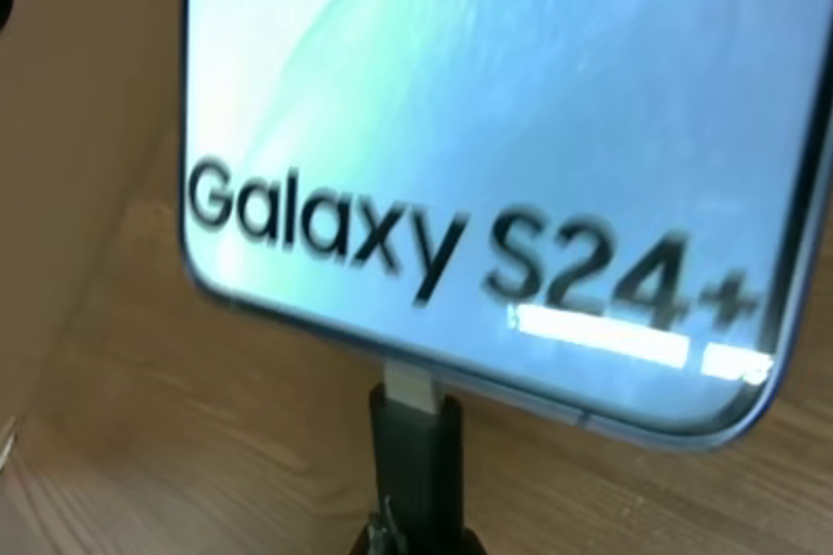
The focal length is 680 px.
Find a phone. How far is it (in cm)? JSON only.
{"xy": [512, 132], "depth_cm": 6.6}
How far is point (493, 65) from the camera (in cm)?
6.6
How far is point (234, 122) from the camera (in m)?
0.081
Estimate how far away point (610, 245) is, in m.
0.064
